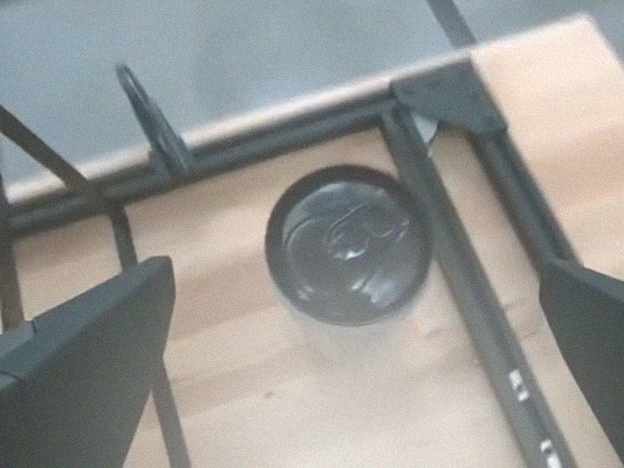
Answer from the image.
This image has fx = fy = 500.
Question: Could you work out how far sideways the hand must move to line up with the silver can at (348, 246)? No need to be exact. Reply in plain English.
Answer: 2 mm to the left to line up with the silver can at (348, 246).

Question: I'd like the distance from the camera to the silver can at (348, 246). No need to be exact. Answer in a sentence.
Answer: It's 163 mm away.

